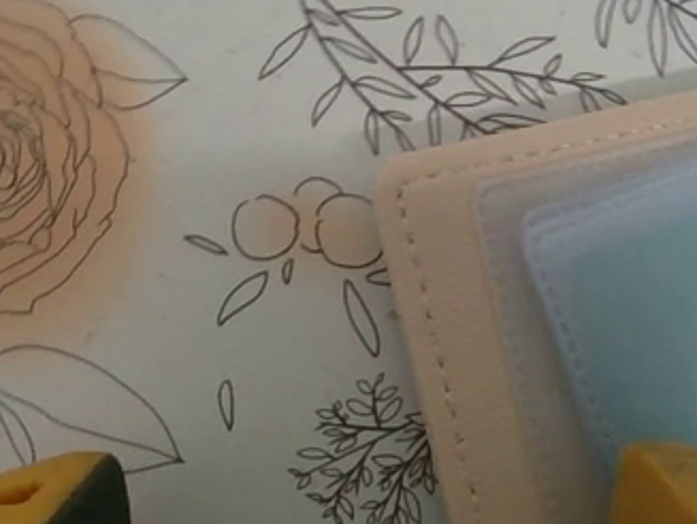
(1) What's the distance to the surface at [634, 331] from the camera position in millimetres?
Solution: 100
(2) Let me know the depth of the surface at [491, 412]. Answer in millimetres.
Solution: 104
(3) Depth reading at the surface at [363, 73] in millimetres?
Solution: 105
(4) what is distance of the surface at [425, 205] to the camera
Answer in millimetres.
Solution: 105
(5) Less than 80 mm between the lens and the surface at [244, 422]? Answer yes or no.
Solution: no
(6) Find the depth of the surface at [634, 399]. Answer in millimetres.
Solution: 100
(7) Give me the depth of the surface at [491, 369]. Answer in millimetres.
Solution: 103
